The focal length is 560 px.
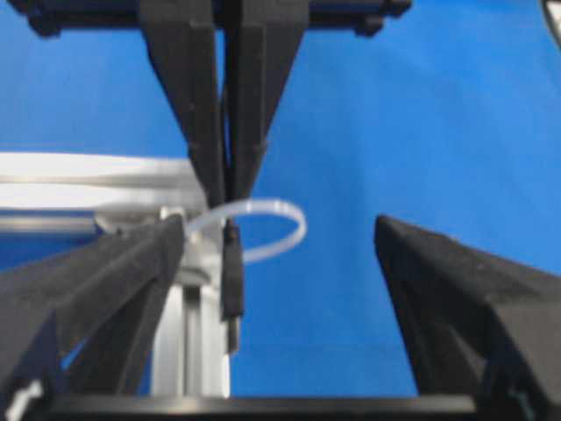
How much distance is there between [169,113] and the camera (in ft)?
1.082

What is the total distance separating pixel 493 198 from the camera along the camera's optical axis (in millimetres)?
329

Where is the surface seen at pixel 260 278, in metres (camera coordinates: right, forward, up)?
(-0.005, 0.276, -0.035)

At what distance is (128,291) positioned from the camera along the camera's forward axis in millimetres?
113

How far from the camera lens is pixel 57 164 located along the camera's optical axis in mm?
264

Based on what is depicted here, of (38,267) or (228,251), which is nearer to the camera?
(38,267)

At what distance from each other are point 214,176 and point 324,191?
0.117m

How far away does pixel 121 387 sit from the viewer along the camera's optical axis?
11.7 cm

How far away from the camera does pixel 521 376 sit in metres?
0.073

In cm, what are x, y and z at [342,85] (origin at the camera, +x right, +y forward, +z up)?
(4.7, 36.8, 8.0)

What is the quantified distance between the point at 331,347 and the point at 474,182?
0.473 ft

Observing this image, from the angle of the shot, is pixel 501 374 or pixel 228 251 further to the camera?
pixel 228 251

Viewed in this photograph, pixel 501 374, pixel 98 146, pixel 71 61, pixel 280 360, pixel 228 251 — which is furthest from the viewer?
pixel 71 61

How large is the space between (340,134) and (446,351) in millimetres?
236

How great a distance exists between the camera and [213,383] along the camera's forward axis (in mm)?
216

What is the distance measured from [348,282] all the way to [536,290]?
0.640 ft

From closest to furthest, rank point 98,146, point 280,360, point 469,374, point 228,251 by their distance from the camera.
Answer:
1. point 469,374
2. point 228,251
3. point 280,360
4. point 98,146

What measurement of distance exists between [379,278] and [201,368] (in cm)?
10.9

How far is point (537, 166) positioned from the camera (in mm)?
351

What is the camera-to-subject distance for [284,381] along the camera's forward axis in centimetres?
24.7

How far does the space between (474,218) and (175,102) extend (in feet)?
0.649

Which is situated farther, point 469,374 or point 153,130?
point 153,130

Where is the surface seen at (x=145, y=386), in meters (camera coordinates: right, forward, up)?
(-0.052, 0.235, -0.076)
